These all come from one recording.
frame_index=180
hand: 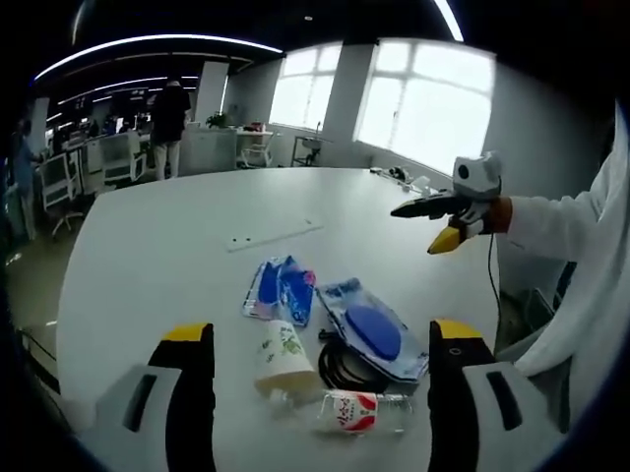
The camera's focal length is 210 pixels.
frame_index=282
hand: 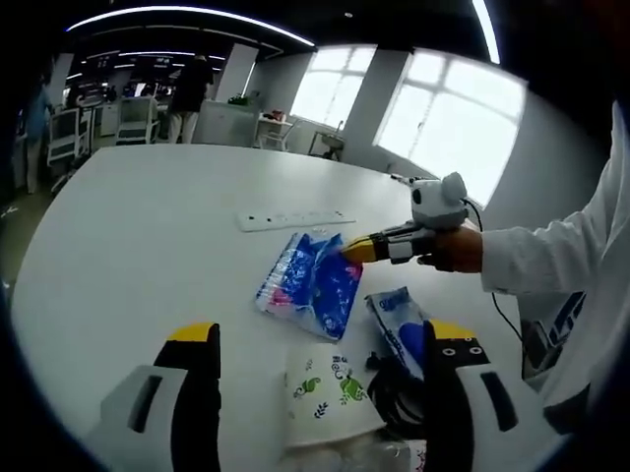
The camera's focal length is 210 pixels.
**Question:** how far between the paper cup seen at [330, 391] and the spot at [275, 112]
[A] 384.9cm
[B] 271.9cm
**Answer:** [A]

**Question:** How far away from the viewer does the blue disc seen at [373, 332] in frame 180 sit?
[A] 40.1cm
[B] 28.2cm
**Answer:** [B]

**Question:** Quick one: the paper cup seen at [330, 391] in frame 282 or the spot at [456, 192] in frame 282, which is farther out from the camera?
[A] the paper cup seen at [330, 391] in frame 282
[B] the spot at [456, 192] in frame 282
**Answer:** [B]

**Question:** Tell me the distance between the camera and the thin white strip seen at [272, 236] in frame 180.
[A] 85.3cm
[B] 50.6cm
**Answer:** [B]

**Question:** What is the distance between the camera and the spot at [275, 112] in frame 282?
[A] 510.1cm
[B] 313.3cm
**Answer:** [B]

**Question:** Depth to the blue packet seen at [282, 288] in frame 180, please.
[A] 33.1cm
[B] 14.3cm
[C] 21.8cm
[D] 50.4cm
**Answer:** [A]

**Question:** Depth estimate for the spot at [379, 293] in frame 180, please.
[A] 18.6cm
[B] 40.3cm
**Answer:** [B]

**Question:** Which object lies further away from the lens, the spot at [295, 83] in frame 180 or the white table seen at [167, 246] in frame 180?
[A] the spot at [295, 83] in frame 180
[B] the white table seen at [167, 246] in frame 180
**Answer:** [A]

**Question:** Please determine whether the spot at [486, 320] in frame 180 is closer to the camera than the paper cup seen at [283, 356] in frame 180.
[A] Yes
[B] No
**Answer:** [B]

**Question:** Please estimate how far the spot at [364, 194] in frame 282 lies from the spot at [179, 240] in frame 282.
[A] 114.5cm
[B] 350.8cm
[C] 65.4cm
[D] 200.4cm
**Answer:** [C]

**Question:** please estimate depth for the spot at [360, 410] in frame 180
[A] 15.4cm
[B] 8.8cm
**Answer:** [A]

